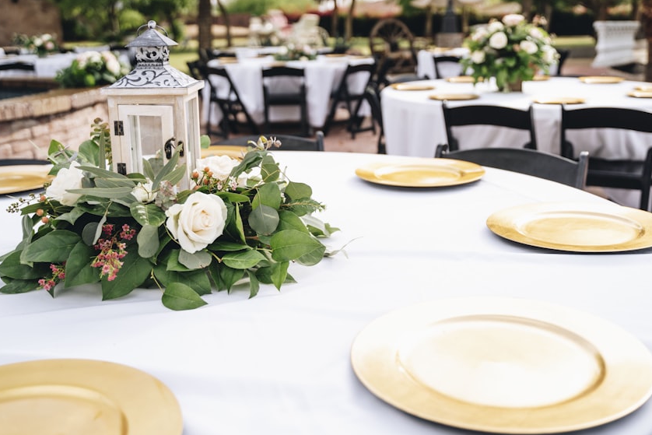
What is the distance between the camera and the white lantern at (x=154, y=109), in m? A rough figure will do.
1.4 m
What is the distance between the camera and the surface at (x=266, y=344), in m? A rough figure will do.
1.3 m
What is the distance between the camera and the gold charger plate at (x=505, y=364), in m? A rough figure will do.
1.2 m
